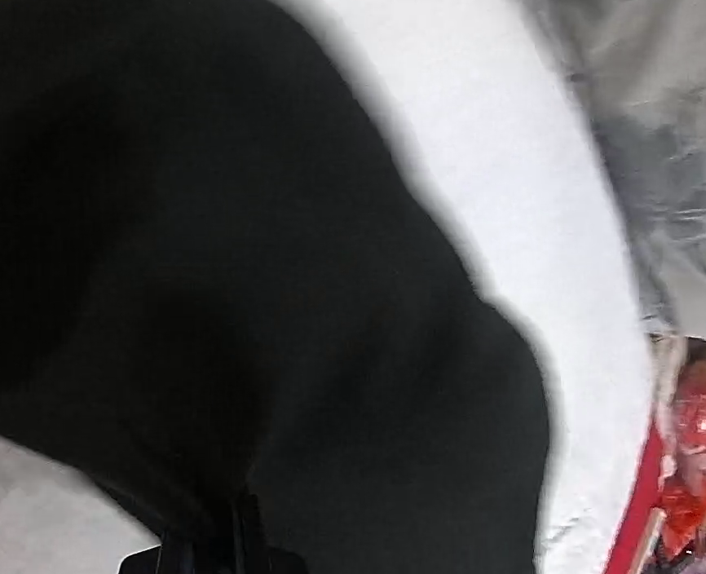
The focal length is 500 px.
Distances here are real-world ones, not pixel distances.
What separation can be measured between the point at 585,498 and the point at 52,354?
1.475 feet

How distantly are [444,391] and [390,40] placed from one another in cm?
14.0

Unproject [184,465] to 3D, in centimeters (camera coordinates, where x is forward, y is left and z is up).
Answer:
(10.2, 3.7, -4.0)

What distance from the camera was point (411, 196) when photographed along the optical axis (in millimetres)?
175

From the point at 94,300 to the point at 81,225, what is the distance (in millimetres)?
17

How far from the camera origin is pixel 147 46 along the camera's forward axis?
105 millimetres

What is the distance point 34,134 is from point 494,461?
203 mm

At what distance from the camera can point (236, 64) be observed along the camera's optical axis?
124mm

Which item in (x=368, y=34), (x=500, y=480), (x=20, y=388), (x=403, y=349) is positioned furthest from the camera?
(x=500, y=480)

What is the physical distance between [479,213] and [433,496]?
0.126 m

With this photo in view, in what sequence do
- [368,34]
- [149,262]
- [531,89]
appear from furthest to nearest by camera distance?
[531,89]
[368,34]
[149,262]

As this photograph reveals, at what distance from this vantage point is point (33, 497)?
87 millimetres

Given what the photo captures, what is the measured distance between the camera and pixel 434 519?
0.590ft

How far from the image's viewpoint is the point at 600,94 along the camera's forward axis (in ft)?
1.388

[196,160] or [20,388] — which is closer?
[20,388]

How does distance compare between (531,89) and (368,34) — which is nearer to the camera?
(368,34)

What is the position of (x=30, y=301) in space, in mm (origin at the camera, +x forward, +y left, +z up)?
(87, 64, -1)

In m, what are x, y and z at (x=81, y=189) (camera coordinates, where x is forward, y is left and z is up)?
(0.096, 0.057, 0.023)

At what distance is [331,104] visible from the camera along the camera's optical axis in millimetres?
149

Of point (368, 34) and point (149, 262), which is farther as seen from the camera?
point (368, 34)

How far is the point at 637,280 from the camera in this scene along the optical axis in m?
0.572

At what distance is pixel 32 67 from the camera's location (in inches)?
3.38

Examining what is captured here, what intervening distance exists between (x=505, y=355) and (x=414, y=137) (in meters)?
0.092
